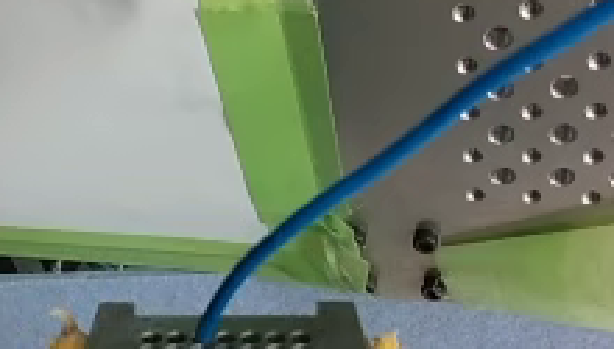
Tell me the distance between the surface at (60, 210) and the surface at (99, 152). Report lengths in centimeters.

roughly 5.9 cm

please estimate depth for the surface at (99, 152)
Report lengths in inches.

roughly 14.7 in

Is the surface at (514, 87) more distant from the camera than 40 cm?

no

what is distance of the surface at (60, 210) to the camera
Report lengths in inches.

roughly 16.3 in

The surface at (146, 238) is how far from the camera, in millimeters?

roughly 414 mm

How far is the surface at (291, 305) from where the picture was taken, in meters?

roughly 0.419 m

